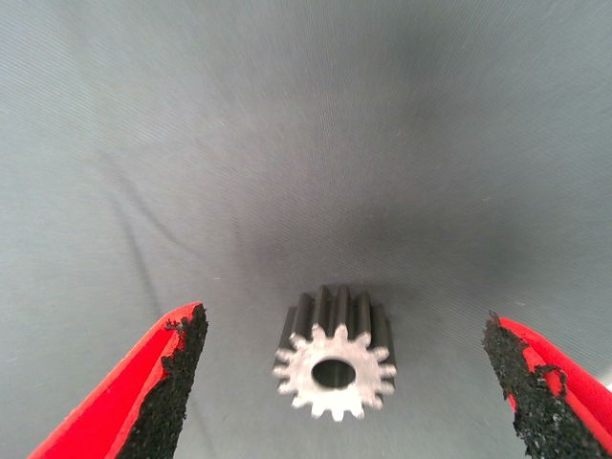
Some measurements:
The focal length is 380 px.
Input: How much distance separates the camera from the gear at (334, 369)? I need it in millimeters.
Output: It's about 137 millimetres away.
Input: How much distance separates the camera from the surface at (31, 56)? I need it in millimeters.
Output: It's about 122 millimetres away.
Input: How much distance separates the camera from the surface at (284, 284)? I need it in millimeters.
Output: It's about 147 millimetres away.
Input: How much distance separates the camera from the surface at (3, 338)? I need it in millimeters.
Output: It's about 175 millimetres away.
